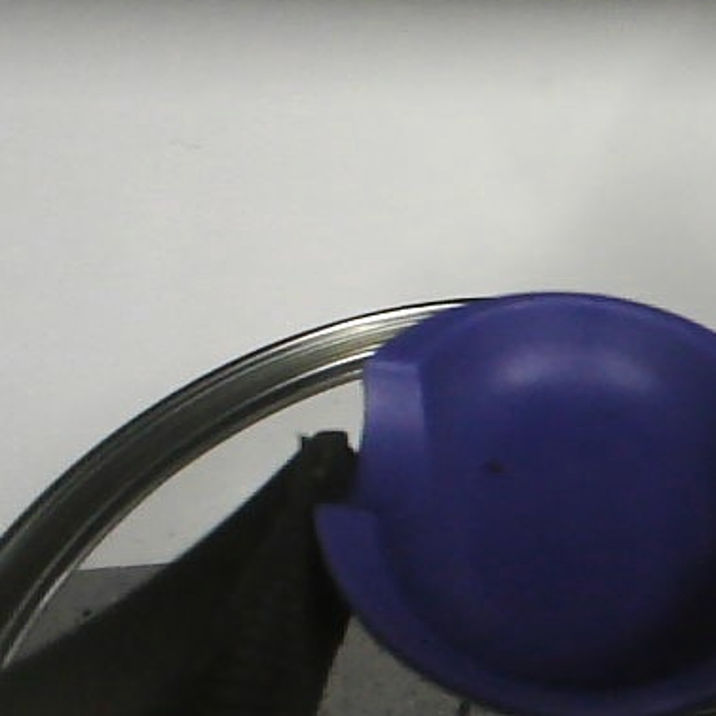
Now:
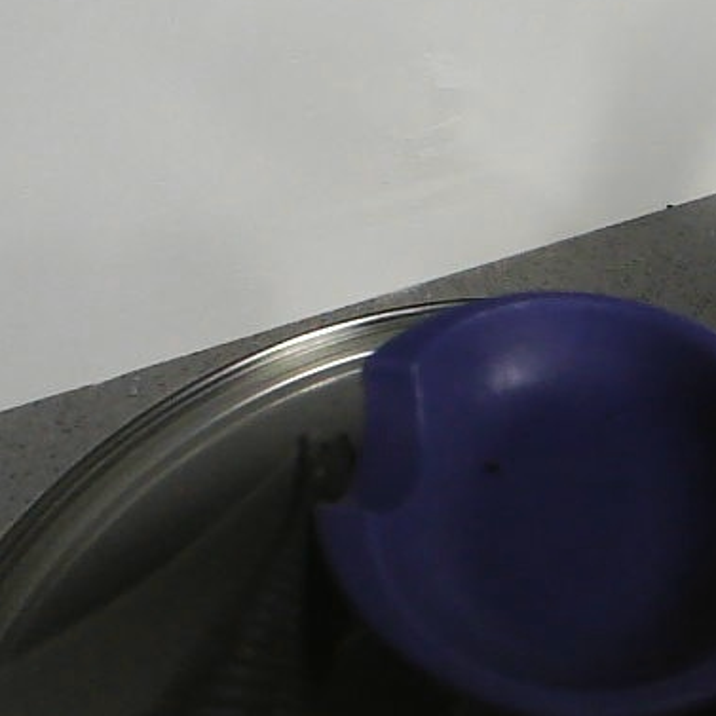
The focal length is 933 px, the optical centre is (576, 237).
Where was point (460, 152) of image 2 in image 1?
out of view
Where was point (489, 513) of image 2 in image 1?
moved
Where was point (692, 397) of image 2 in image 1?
moved
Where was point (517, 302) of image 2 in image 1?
moved
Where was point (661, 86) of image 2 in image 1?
out of view
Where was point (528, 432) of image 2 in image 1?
moved
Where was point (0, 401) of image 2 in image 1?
hidden
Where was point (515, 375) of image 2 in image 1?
moved
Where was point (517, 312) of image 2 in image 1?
moved
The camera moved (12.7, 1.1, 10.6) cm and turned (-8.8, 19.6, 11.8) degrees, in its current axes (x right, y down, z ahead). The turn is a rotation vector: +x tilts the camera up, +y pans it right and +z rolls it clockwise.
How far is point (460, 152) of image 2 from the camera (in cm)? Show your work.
Match in image 1: out of view, so can't triangulate
Depth by eye ~ 41.9 cm
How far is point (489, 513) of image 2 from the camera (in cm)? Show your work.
Match in image 1: it moved, so can't triangulate
Depth by eye ~ 11.1 cm
